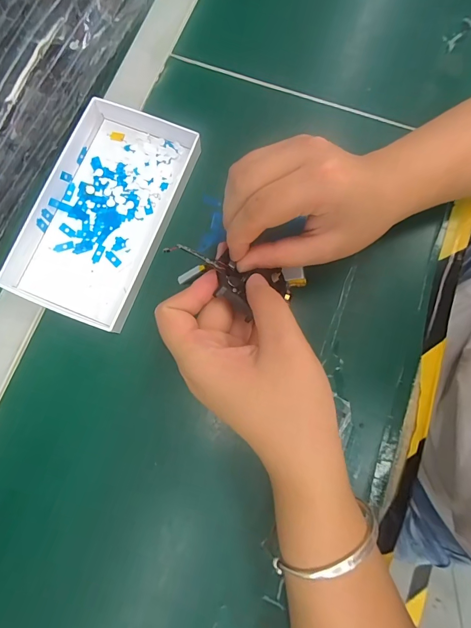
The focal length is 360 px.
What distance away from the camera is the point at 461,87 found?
0.32m

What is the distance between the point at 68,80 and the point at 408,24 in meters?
0.32

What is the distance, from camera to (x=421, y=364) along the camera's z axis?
290mm

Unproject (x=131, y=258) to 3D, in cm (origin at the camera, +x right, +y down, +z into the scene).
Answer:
(-8.8, -4.9, 29.1)

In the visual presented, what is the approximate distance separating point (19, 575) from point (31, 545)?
0.02m

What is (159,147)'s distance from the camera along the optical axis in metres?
0.30

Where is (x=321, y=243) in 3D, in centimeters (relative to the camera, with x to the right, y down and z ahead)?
(5.0, -4.5, 21.5)

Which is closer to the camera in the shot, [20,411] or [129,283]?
[129,283]

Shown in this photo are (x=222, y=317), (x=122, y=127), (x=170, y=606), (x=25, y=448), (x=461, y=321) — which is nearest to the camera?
(x=222, y=317)

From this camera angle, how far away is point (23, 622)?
34.1 centimetres

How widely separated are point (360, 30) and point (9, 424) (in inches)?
22.17

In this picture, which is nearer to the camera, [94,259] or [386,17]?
[94,259]

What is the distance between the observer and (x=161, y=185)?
298mm

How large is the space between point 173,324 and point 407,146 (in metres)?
0.20

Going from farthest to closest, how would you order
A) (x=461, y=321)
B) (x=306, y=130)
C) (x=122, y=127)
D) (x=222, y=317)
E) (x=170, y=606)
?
(x=461, y=321) → (x=306, y=130) → (x=122, y=127) → (x=170, y=606) → (x=222, y=317)

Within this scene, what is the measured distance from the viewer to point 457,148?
9.33 inches

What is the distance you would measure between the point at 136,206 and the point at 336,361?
20.6cm

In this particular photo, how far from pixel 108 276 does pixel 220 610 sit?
0.25m

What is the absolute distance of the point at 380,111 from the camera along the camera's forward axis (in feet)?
1.15

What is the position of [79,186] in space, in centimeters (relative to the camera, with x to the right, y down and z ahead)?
(-13.7, -11.4, 29.4)

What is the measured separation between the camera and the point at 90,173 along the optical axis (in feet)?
0.97

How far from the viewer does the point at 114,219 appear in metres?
0.29

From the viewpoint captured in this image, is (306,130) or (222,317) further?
(306,130)
